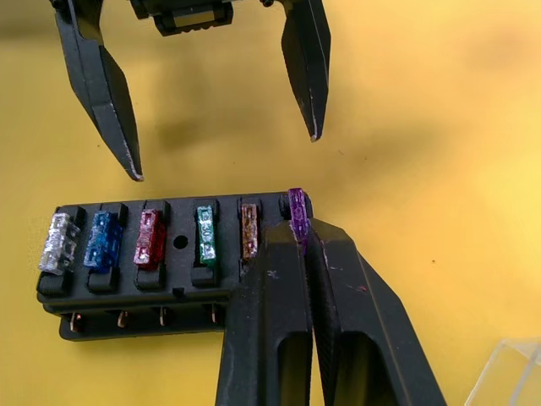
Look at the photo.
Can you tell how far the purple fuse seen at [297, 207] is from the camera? 11.1cm
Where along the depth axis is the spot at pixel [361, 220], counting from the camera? 14.5cm
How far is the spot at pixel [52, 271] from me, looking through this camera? 10.1cm
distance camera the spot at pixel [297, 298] 6.2cm
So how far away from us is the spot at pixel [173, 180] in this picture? 15.4cm
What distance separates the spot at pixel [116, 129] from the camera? 12.3cm
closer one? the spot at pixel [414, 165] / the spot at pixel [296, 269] the spot at pixel [296, 269]
